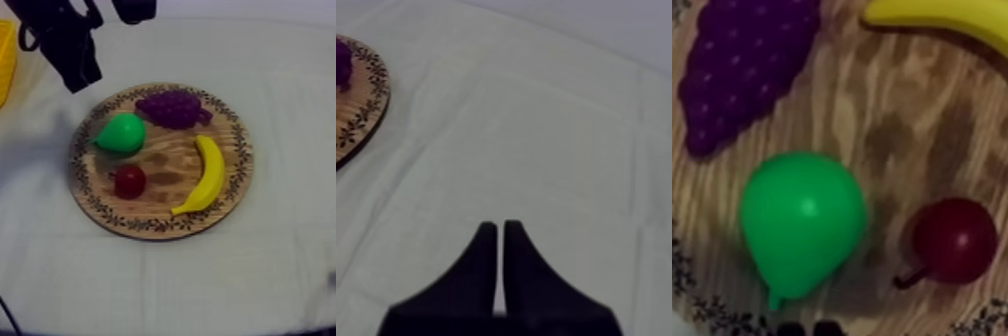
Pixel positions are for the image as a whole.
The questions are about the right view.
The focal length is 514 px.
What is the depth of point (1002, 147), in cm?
30.7
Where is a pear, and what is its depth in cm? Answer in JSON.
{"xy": [802, 220], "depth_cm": 26.3}
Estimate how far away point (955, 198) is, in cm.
28.4
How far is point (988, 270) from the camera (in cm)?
31.5
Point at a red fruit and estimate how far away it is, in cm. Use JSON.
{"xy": [953, 241], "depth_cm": 27.6}
